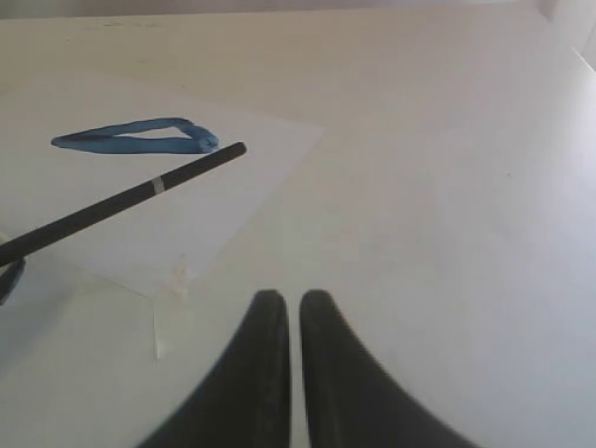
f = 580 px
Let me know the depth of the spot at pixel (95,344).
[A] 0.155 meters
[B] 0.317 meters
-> B
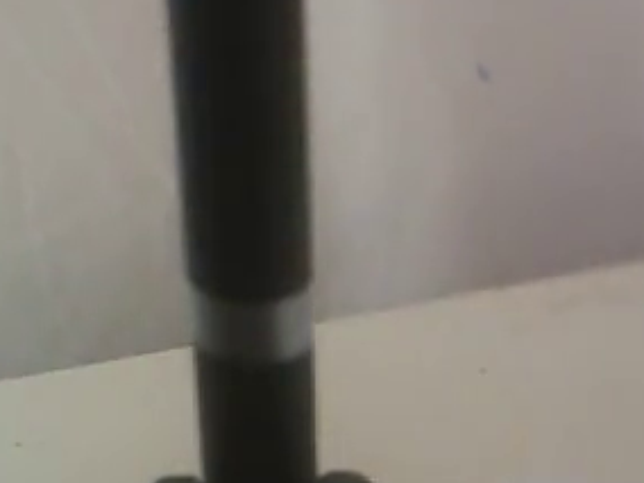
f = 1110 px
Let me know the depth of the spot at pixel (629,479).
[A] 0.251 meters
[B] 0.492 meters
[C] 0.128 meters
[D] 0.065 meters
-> B
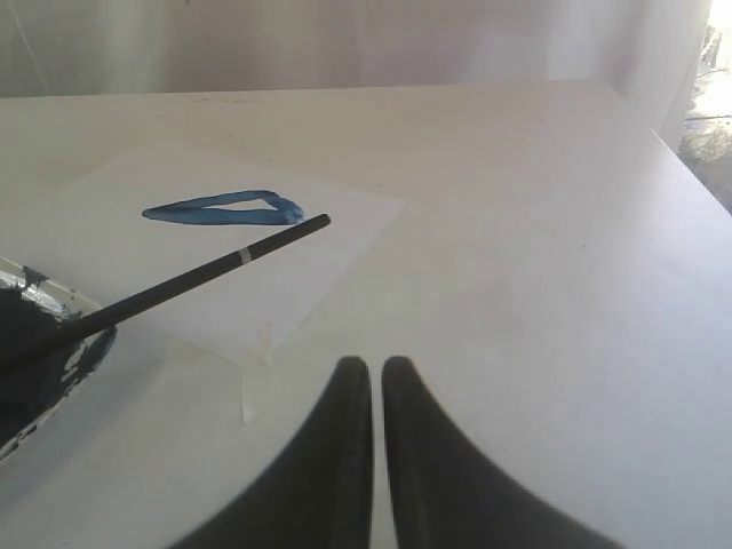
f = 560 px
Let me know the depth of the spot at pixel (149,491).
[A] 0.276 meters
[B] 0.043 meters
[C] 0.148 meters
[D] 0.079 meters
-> A
